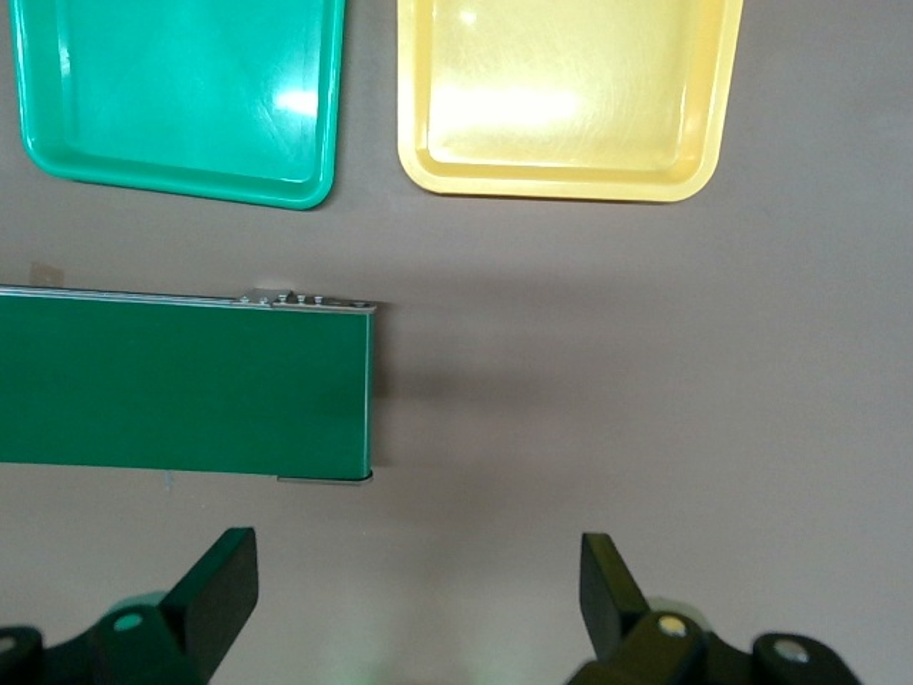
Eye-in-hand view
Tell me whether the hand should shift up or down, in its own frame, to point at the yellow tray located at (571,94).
up
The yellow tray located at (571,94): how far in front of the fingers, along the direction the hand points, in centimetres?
32.7
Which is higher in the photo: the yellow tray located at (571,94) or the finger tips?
the yellow tray located at (571,94)
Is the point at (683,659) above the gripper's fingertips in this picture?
no
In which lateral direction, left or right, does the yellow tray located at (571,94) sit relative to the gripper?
right
